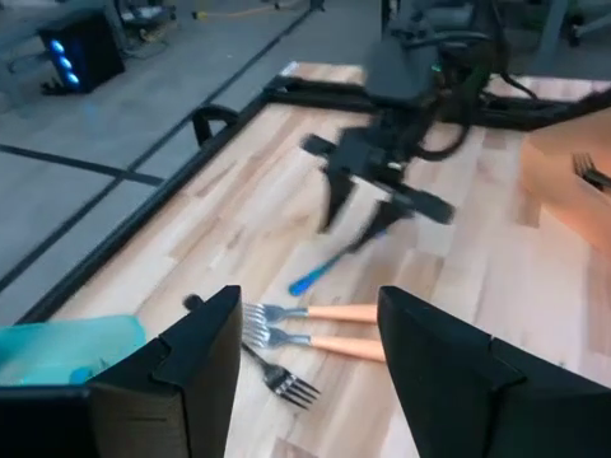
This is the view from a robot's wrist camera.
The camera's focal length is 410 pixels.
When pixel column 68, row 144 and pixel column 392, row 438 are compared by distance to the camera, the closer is pixel column 392, row 438.
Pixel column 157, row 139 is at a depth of 2.49 metres.
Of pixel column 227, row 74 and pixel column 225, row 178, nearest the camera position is pixel column 225, row 178.
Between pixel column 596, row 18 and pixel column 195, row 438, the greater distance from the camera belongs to pixel column 596, row 18.
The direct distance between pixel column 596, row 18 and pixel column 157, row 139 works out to 2.61 metres.
